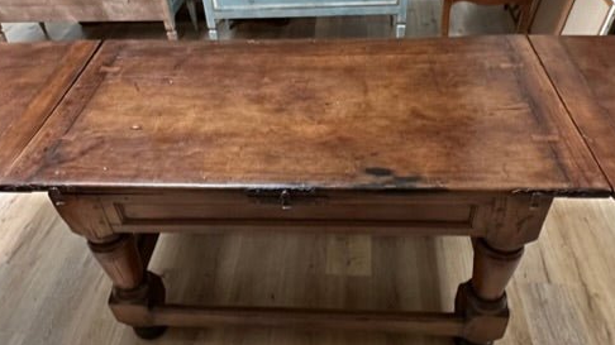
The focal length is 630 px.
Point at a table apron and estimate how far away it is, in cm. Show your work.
Location: (306, 211)
Opposite edges: (53, 204), (543, 211)
Apparent size = sqrt((543 - 53)^2 + (211 - 204)^2) = 490 px
Physical size ≈ 115.8 cm
Depth = focal length * physical size / apparent size = 630 * 115.8 / 490 = 148.9 cm
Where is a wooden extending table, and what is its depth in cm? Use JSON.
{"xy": [343, 152], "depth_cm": 139.9}
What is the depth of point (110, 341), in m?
1.881
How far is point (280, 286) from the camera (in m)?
1.994
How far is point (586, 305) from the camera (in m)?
1.897
